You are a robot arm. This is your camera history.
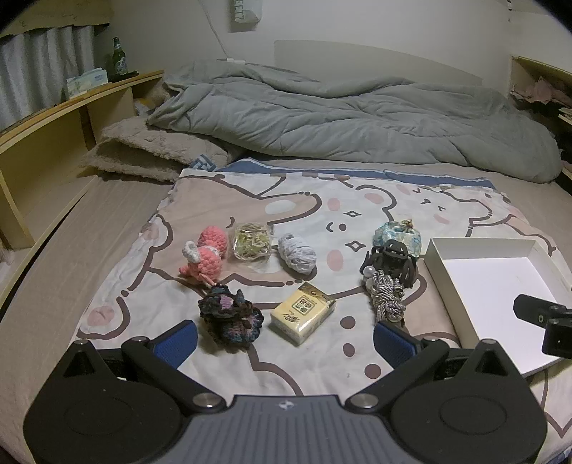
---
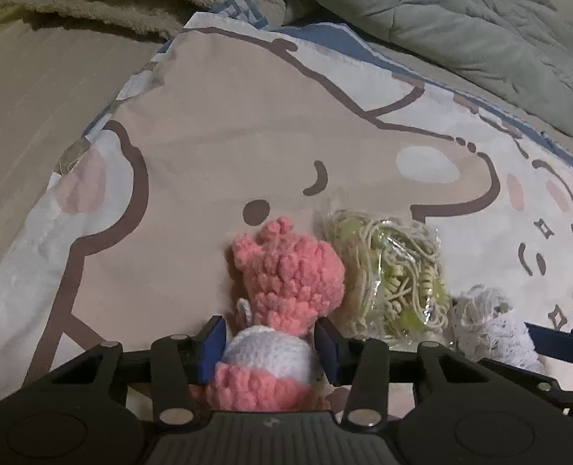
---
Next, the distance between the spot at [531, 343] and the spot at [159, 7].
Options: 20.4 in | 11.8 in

20.4 in

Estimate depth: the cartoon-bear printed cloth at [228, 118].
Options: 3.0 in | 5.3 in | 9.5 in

9.5 in

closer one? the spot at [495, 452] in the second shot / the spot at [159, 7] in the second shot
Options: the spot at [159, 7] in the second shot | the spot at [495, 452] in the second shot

the spot at [495, 452] in the second shot

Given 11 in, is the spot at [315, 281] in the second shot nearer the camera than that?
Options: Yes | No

Yes

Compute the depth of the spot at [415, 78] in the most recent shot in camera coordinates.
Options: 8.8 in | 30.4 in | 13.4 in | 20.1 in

13.4 in

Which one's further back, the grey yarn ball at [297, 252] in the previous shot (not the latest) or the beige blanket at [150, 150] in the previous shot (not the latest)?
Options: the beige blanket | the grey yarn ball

the beige blanket

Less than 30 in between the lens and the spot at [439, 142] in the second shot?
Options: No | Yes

Yes

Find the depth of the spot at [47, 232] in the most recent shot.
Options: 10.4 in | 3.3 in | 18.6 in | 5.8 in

5.8 in

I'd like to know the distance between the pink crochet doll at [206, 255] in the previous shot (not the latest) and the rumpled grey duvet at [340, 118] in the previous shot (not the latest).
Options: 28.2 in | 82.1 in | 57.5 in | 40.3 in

28.2 in

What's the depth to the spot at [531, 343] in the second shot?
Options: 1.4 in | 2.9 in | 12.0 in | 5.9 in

5.9 in

